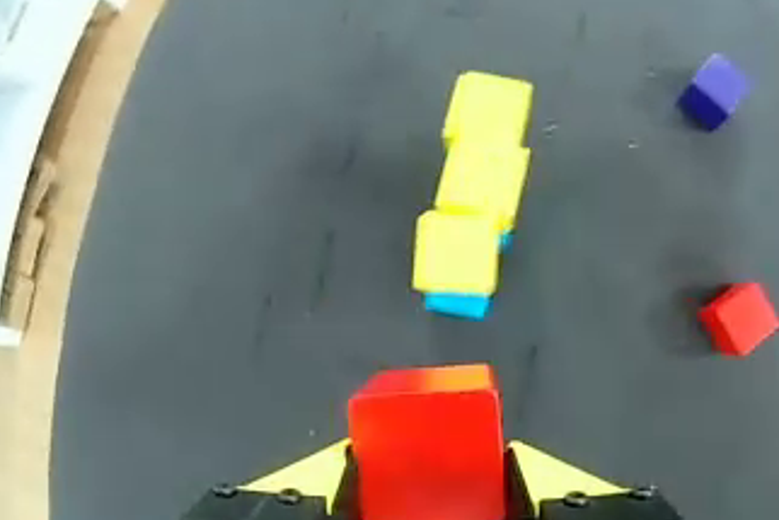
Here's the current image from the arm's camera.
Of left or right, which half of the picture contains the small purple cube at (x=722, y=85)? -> Right.
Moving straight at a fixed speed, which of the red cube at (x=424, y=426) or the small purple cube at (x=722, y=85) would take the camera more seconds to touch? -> The small purple cube.
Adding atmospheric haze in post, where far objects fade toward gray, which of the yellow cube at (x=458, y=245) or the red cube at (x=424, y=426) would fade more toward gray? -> The yellow cube.
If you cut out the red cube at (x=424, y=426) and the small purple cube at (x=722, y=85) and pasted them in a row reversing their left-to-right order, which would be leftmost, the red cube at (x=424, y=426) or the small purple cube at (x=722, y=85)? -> The small purple cube.
